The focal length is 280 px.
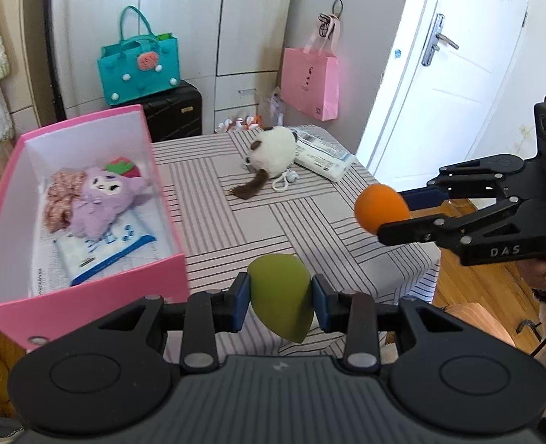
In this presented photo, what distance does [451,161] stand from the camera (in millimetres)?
1356

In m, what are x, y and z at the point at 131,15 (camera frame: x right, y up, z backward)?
(-0.547, 0.779, -0.739)

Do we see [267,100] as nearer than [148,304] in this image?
No

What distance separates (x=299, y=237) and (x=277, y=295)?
22.9cm

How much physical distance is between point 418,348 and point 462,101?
142.4 centimetres

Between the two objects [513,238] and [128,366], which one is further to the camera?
[513,238]

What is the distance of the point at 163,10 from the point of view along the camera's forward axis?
79.6 centimetres

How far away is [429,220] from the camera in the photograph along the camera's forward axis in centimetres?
17.2

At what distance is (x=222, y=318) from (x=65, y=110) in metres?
1.219

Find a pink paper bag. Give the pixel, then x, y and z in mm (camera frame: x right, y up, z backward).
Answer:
[311, 82], at (151, 559, -1014)

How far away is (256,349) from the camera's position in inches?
10.39

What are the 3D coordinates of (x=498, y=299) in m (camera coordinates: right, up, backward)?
(1.221, -0.437, -1.103)

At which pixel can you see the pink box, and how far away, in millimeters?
(91,287), 166 millimeters

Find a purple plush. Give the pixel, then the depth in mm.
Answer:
(106, 201), 300 mm

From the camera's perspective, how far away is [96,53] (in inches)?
30.17

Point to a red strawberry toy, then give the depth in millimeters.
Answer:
(124, 168), 357 millimeters

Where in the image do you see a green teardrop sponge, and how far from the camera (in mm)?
(281,302), 149 mm

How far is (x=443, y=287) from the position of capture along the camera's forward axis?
1142mm

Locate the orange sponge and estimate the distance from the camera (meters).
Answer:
(379, 207), 0.200 meters

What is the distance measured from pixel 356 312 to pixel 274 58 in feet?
4.679

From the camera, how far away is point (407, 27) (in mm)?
658

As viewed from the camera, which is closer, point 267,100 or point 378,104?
point 378,104

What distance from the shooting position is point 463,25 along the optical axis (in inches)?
26.97
